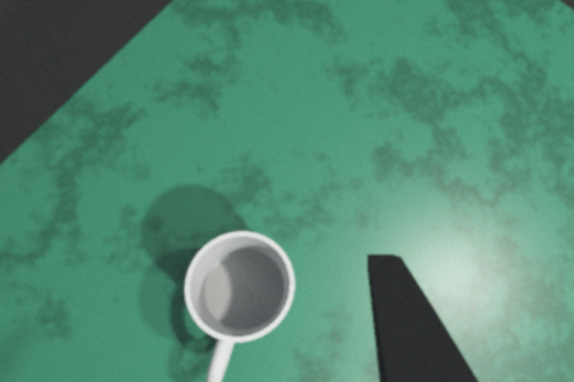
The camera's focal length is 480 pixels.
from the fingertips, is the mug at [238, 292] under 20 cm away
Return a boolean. false
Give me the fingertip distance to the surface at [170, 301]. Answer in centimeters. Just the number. 33.9
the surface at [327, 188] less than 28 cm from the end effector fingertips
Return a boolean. false
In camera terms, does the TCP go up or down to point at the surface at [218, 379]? down
